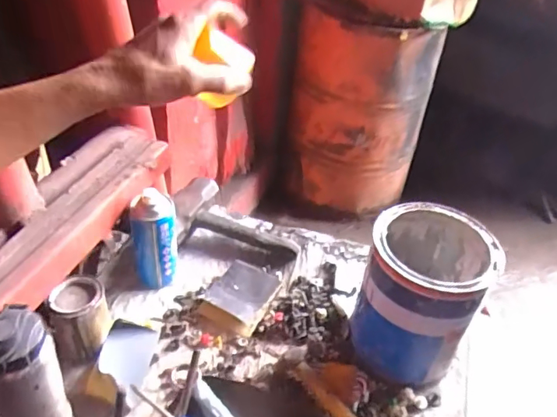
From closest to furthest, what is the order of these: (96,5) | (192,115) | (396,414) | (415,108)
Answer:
(396,414) < (96,5) < (192,115) < (415,108)

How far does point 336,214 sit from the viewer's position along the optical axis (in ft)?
6.853

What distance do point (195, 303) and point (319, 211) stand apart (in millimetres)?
1319

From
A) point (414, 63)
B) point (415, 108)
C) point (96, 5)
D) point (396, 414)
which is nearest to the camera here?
point (396, 414)

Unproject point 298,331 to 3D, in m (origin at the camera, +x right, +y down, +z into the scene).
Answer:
(0.031, 0.190, 0.778)

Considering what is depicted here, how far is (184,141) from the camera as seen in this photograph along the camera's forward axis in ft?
4.788

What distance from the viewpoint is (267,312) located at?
31.31 inches

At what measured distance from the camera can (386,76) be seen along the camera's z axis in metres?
1.657

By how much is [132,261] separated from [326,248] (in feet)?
1.121

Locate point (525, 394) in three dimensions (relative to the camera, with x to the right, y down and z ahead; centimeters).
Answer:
(80.9, 61.1, 164.4)

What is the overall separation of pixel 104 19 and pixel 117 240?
513 millimetres

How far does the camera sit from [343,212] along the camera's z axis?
2.085 meters

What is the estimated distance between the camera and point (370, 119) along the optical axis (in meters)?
1.827

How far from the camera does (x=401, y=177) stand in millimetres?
2082

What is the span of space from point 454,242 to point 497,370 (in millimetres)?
1112

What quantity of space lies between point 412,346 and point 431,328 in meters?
0.054

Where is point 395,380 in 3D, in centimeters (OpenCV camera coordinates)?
(16.8, 24.6, 72.0)

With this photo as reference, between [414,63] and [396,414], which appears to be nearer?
[396,414]

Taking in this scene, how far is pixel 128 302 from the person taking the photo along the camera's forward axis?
2.630ft

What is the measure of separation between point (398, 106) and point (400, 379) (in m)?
1.259

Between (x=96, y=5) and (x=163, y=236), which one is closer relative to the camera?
(x=163, y=236)

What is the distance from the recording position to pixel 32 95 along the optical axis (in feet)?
1.316

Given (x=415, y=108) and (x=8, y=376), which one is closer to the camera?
(x=8, y=376)
